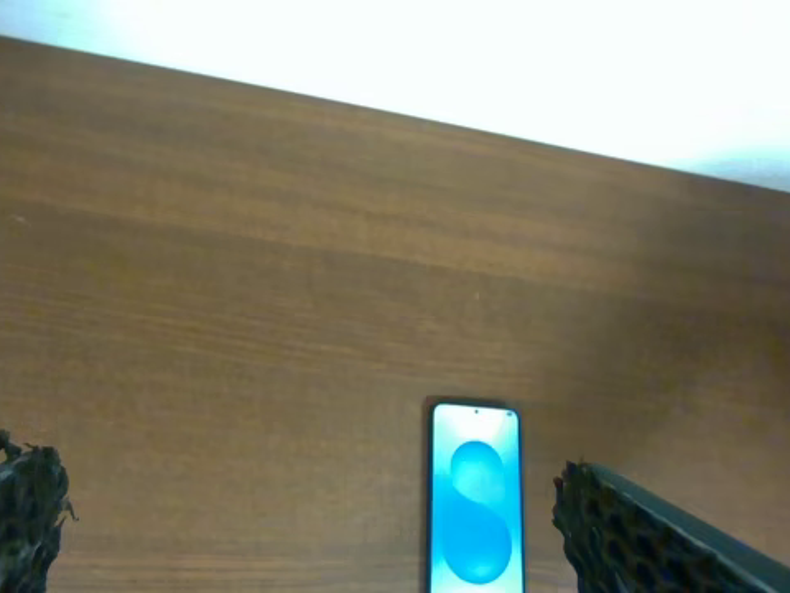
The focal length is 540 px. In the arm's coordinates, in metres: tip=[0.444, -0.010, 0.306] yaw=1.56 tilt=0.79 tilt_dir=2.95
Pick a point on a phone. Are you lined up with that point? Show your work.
Phone: at (476, 542)
Going straight down, the gripper lands at: (242, 477)
Gap right in the picture ≈ 0.180 m
Gap up in the picture ≈ -0.047 m
Picture right, in the arm's axes = (cos(yaw), sin(yaw)) = (cos(1.56), sin(1.56)) = (0.011, 1.000)
Picture up, in the arm's axes = (-sin(yaw), cos(yaw)) = (-1.000, 0.011)
Move = gap right · picture right + gap up · picture up = 0.180 · (0.011, 1.000) + (-0.047) · (-1.000, 0.011) = (0.049, 0.179) m
Target = tip + move = (0.444, -0.010) + (0.049, 0.179) = (0.493, 0.169) m
Length of the move = √(0.049² + 0.179²) = 0.186 m
Lined up (within 0.02 m)? 0.186 ≥ 0.02, so no
